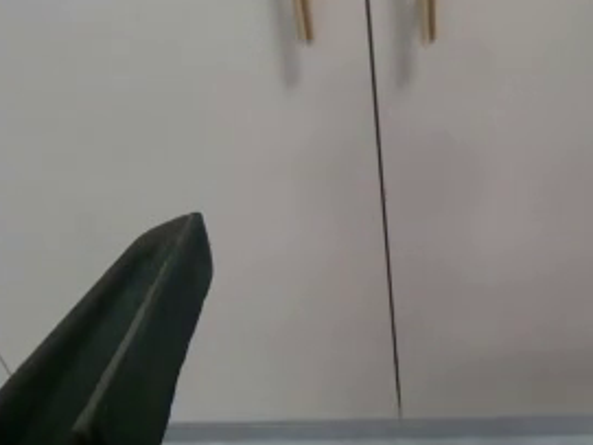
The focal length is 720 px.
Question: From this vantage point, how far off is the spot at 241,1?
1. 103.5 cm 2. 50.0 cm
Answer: 2

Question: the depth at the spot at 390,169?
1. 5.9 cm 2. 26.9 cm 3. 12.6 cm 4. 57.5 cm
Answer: 4

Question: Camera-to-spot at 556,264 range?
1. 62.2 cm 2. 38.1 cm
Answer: 1

